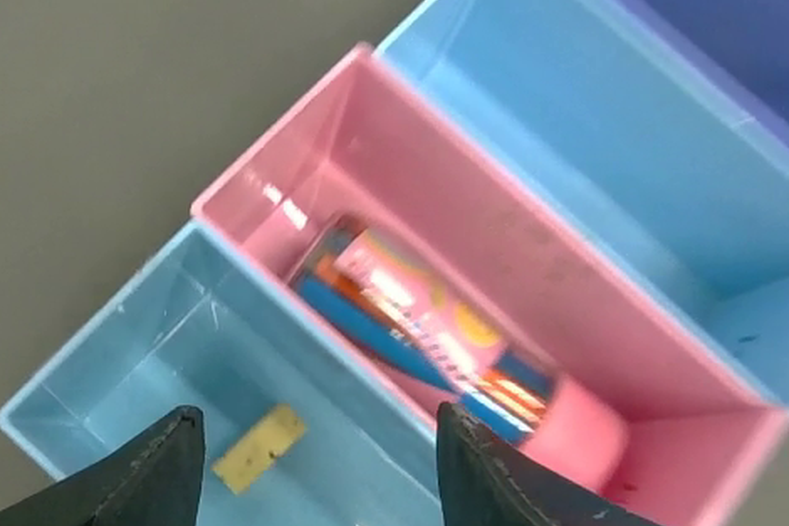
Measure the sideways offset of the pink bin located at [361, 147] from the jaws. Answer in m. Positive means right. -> 0.016
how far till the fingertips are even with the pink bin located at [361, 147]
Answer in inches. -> 4.8
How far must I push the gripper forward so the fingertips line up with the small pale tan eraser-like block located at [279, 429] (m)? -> 0.035
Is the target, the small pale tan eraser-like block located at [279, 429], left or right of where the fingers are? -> left
